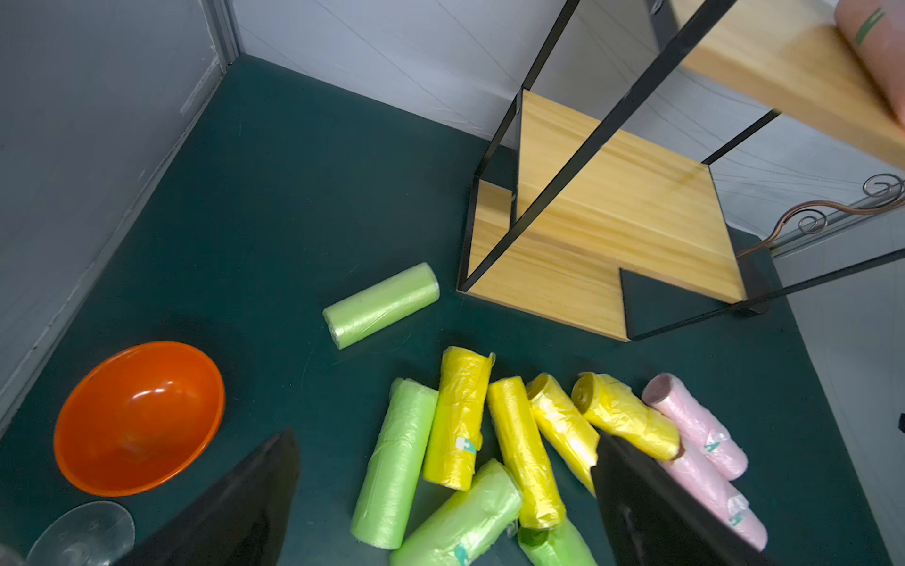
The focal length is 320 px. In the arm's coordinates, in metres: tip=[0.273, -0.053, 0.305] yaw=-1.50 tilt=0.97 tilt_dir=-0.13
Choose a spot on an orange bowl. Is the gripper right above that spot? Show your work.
Orange bowl: pixel (139, 419)
Spot straight below the gripper: (374, 449)
Gap right in the image: about -0.211 m
Gap up in the image: about 0.022 m
Image right, in the arm's axes = (cos(yaw), sin(yaw)) = (cos(-1.50), sin(-1.50)) = (0.071, -0.997)
Image up, in the arm's axes = (-sin(yaw), cos(yaw)) = (0.997, 0.071)
Move = gap right * image right + gap up * image up = -0.211 * (0.071, -0.997) + 0.022 * (0.997, 0.071) = (0.007, 0.212) m
Target = tip + move = (0.273, -0.053) + (0.007, 0.212) = (0.280, 0.159) m
Length of the move = sqrt(0.007^2 + 0.212^2) = 0.212 m
Lined up (within 0.02 m)? 0.212 >= 0.02, so no
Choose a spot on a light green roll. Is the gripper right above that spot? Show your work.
Light green roll: pixel (394, 466)
Spot straight below the gripper: (374, 449)
Gap right in the image: about 0.020 m
Gap up in the image: about -0.014 m
Image right, in the arm's axes = (cos(yaw), sin(yaw)) = (cos(-1.50), sin(-1.50)) = (0.071, -0.997)
Image up, in the arm's axes = (-sin(yaw), cos(yaw)) = (0.997, 0.071)
Move = gap right * image right + gap up * image up = 0.020 * (0.071, -0.997) + (-0.014) * (0.997, 0.071) = (-0.013, -0.021) m
Target = tip + move = (0.273, -0.053) + (-0.013, -0.021) = (0.260, -0.074) m
Length of the move = sqrt((-0.013)^2 + (-0.021)^2) = 0.025 m
Lined up (within 0.02 m)? 0.025 >= 0.02, so no
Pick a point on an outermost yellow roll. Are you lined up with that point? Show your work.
Outermost yellow roll: pixel (526, 461)
Spot straight below the gripper: (374, 449)
Gap right in the image: about 0.159 m
Gap up in the image: about -0.011 m
Image right, in the arm's axes = (cos(yaw), sin(yaw)) = (cos(-1.50), sin(-1.50)) = (0.071, -0.997)
Image up, in the arm's axes = (-sin(yaw), cos(yaw)) = (0.997, 0.071)
Move = gap right * image right + gap up * image up = 0.159 * (0.071, -0.997) + (-0.011) * (0.997, 0.071) = (0.000, -0.159) m
Target = tip + move = (0.273, -0.053) + (0.000, -0.159) = (0.273, -0.212) m
Length of the move = sqrt(0.000^2 + (-0.159)^2) = 0.159 m
Lined up (within 0.02 m)? 0.159 >= 0.02, so no
